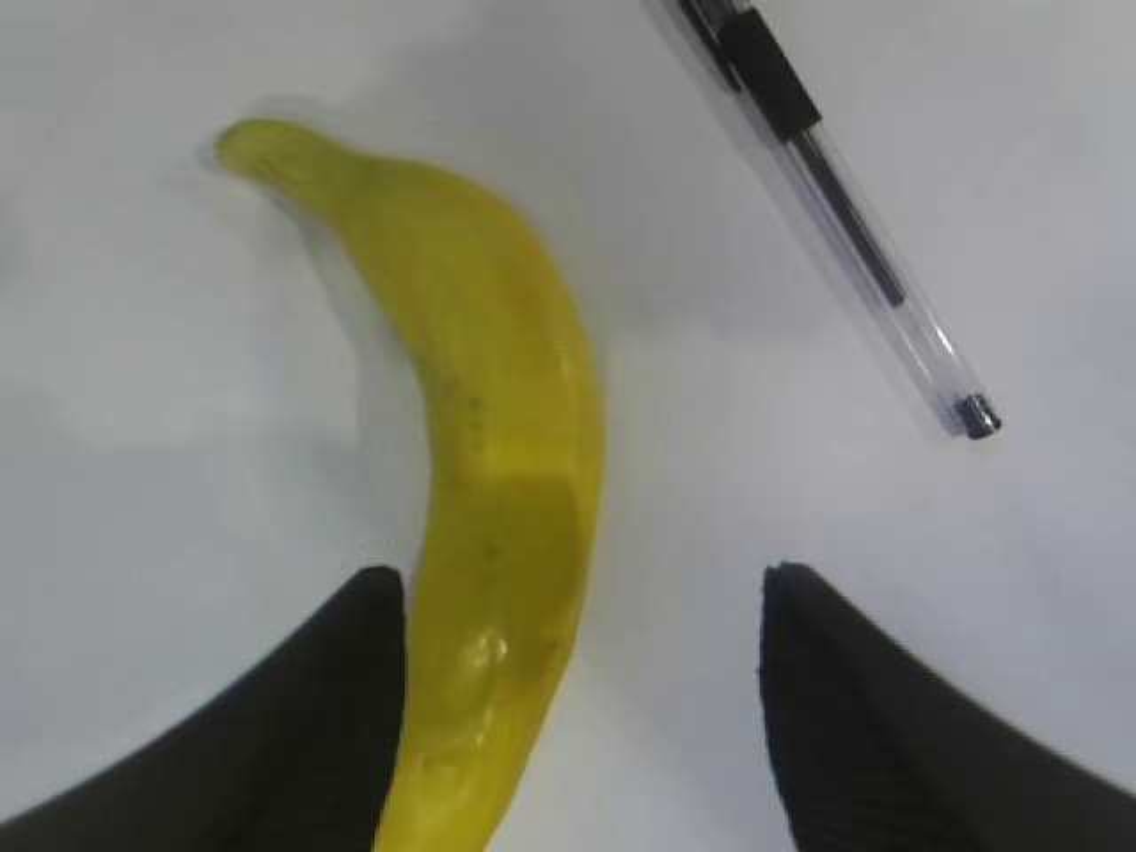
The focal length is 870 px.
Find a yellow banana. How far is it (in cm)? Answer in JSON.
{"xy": [467, 284], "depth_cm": 16.5}
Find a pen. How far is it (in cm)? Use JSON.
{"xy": [735, 34], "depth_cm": 19.6}
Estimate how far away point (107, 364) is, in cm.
19.1
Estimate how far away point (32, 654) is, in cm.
19.1
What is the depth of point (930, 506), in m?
0.208
